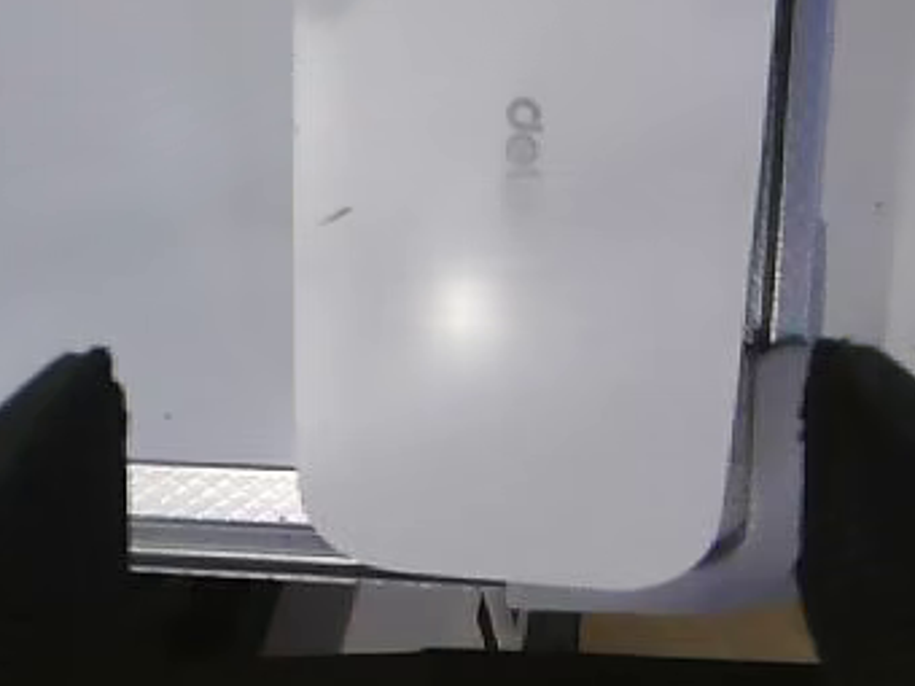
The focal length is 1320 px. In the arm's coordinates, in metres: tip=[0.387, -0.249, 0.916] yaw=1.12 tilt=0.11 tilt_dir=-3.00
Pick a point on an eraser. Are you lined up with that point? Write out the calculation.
Eraser: pixel (531, 98)
Going straight down, the gripper lands at: (475, 212)
Offset right in the image ≈ 0.007 m
Offset up in the image ≈ 0.015 m
Image right, in the arm's axes = (cos(yaw), sin(yaw)) = (cos(1.12), sin(1.12)) = (0.436, 0.900)
Image up, in the arm's axes = (-sin(yaw), cos(yaw)) = (-0.900, 0.436)
Move = offset right × image right + offset up × image up = 0.007 × (0.436, 0.900) + 0.015 × (-0.900, 0.436) = (-0.010, 0.013) m
Target = tip + move = (0.387, -0.249) + (-0.010, 0.013) = (0.377, -0.236) m
Distance to move = √((-0.010)² + 0.013²) = 0.016 m
Lined up (within 0.02 m)? 0.016 < 0.02, so yes
